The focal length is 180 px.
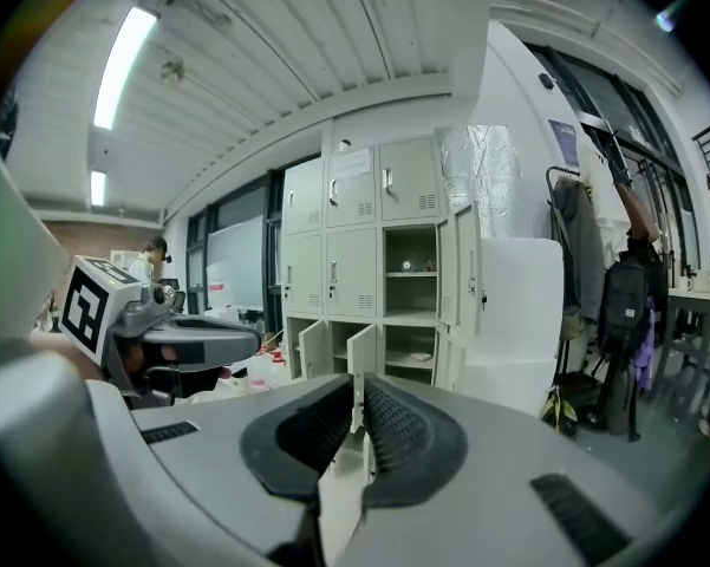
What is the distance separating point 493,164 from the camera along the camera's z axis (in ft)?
2.229

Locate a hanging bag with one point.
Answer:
(621, 312)

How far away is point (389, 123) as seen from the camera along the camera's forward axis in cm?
125.2

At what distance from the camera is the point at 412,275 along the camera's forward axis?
0.797m

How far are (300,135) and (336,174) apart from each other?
1.277m

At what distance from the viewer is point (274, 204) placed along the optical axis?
213.5 centimetres

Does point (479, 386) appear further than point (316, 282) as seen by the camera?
No

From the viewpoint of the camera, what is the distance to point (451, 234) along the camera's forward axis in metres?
0.619

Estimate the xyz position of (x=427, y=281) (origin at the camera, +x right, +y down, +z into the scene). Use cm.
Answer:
(47.7, -1.2, 113.5)

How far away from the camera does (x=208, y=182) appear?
214.0 centimetres

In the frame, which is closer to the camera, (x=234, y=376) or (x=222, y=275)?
(x=234, y=376)

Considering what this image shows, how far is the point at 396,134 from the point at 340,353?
1742mm

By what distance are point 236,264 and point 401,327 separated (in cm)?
246.5

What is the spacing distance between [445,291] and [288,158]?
91.20 inches

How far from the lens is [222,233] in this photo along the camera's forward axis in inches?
100.91

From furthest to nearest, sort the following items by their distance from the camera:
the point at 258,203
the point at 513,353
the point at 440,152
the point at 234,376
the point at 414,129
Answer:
the point at 258,203 → the point at 234,376 → the point at 414,129 → the point at 440,152 → the point at 513,353

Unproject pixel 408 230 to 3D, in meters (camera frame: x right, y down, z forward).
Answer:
(0.270, -0.268, 0.871)

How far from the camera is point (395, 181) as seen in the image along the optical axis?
0.792m
